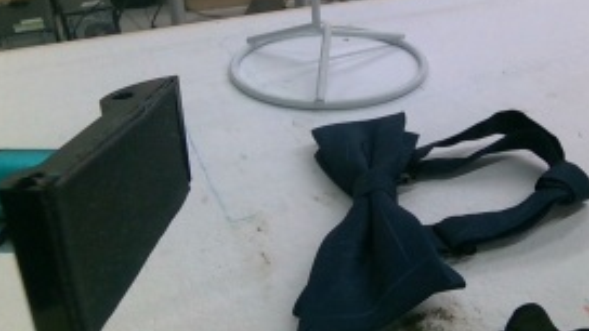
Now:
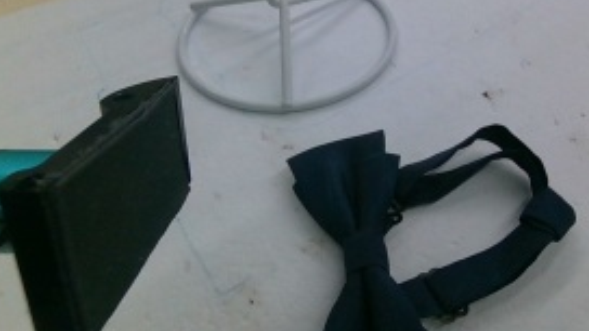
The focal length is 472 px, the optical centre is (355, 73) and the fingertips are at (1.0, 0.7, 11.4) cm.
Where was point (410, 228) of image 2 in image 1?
[424, 194]
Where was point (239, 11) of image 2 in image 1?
[288, 49]
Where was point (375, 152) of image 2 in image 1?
[395, 128]
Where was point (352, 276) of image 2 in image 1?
[359, 200]
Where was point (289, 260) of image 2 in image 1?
[301, 204]
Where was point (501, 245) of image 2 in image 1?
[514, 207]
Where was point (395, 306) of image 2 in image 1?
[396, 220]
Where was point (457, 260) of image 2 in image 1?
[468, 214]
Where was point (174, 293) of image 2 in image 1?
[187, 216]
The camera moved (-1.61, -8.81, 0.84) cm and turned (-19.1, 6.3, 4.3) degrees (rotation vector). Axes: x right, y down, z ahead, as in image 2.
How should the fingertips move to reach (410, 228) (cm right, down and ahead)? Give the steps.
Same point in image 1: (424, 194)
Lens distortion: small
Without the rotation = (424, 194) rotated by (19.1, -6.3, -4.3) degrees = (373, 30)
Disparity in y = 30 - 228 = -198 px
Pixels from centre = 30 - 73 = -43 px
Depth = (focal length * move down - pixels from centre * move ahead) / disparity = (472 * (-8.81) - (-43) * 0.84) / (-198) = (-4158.32 - (-36.12)) / (-198) = -4122.2 / (-198) = 20.8 cm
Right of the camera = (x - centre x) * depth / focal length = (410 - 355) * 20.8 / 472 = 2.4 cm
Down from the camera = (y - centre y) * depth / focal length = (228 - 73) * 20.8 / 472 = 6.8 cm
From the fingertips = (right, down, depth) - fingertips = (2.4, 6.8, 20.8) - (1.0, 0.7, 11.4) = (1.4, 6.1, 9.4) cm
Would the fingertips close on that exact spot? no
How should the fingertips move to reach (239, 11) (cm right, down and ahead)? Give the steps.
Same point in image 1: (288, 49)
Lens distortion: small
Without the rotation = (288, 49) rotated by (19.1, -6.3, -4.3) degrees = (218, -112)
Disparity in y = -112 - 11 = -123 px
Pixels from centre = -112 - 73 = -185 px
Depth = (focal length * move down - pixels from centre * move ahead) / disparity = (472 * (-8.81) - (-185) * 0.84) / (-123) = (-4158.32 - (-155.4)) / (-123) = -4002.92 / (-123) = 32.5 cm
Right of the camera = (x - centre x) * depth / focal length = (239 - 355) * 32.5 / 472 = -8.0 cm
Down from the camera = (y - centre y) * depth / focal length = (11 - 73) * 32.5 / 472 = -4.3 cm
From the fingertips = (right, down, depth) - fingertips = (-8.0, -4.3, 32.5) - (1.0, 0.7, 11.4) = (-9.0, -5.0, 21.1) cm
Would the fingertips close on that exact spot? no
